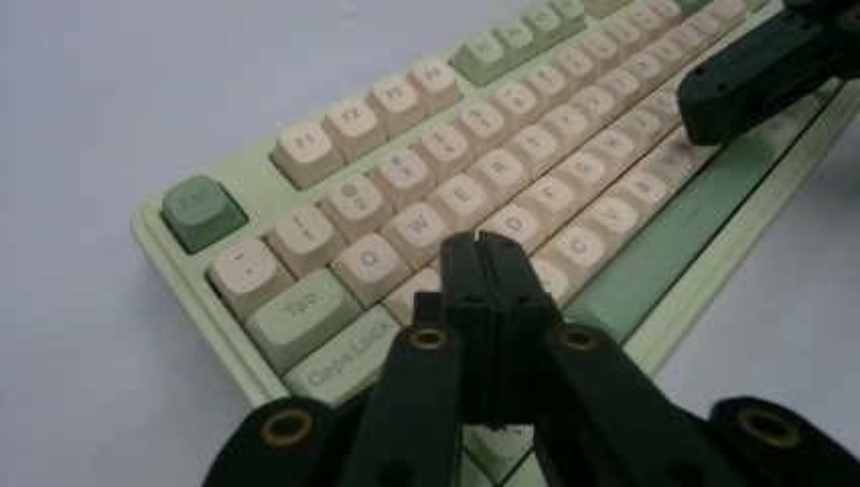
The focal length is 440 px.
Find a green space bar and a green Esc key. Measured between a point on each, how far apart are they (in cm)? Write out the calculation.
Green space bar: pixel (619, 297), depth ≈ 13.0 cm
Green Esc key: pixel (203, 216), depth ≈ 12.6 cm
Offset across the image ≈ 12.3 cm
Depth offset = 13.0 − 12.6 = 0.4 cm
Total distance = √(offset across the image² + depth offset²) = √(12.3² + 0.4²) = 12.3 cm
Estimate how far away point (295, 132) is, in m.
0.144
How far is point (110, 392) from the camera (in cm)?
13.3
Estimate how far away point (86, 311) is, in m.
0.147
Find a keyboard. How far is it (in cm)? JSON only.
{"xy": [514, 138], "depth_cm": 16.0}
